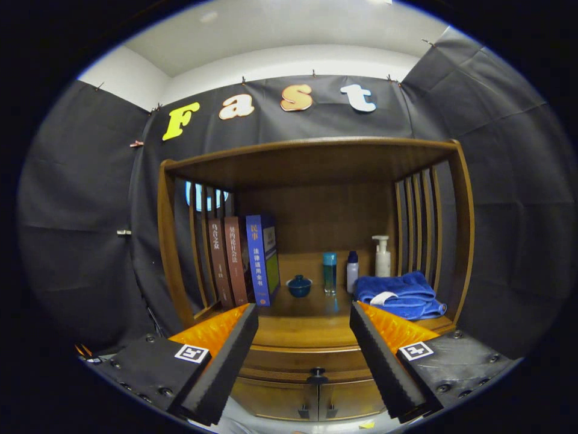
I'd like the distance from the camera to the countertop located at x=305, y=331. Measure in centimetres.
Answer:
35.1
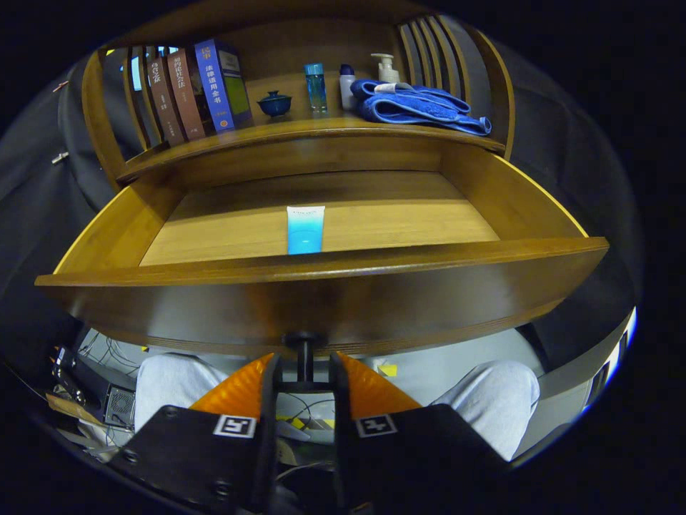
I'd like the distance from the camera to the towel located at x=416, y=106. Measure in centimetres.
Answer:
23.0
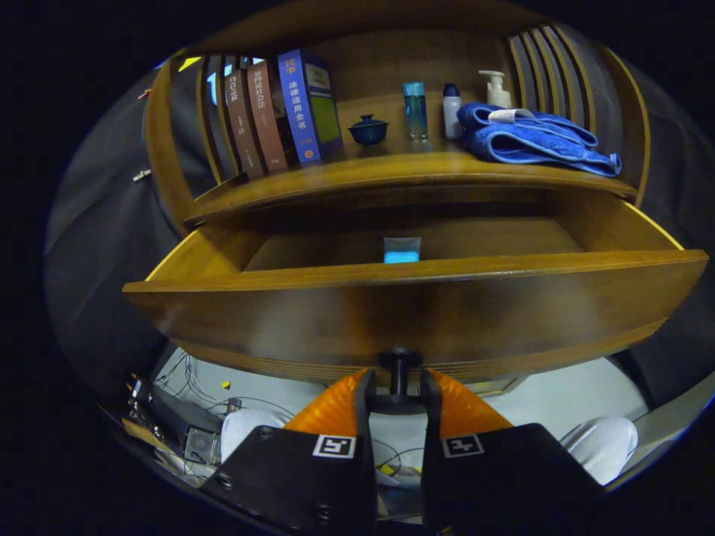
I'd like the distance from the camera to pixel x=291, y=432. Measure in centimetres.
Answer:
6.5
